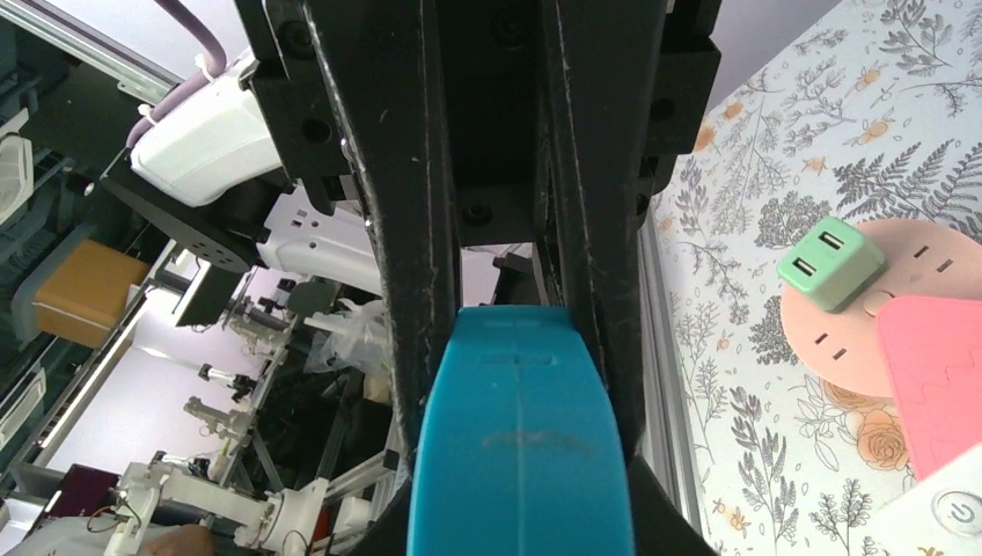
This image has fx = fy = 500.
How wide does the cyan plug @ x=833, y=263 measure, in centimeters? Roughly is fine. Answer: Something like 4 centimeters.
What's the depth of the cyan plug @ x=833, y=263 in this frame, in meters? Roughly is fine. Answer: Estimated at 0.25 meters.
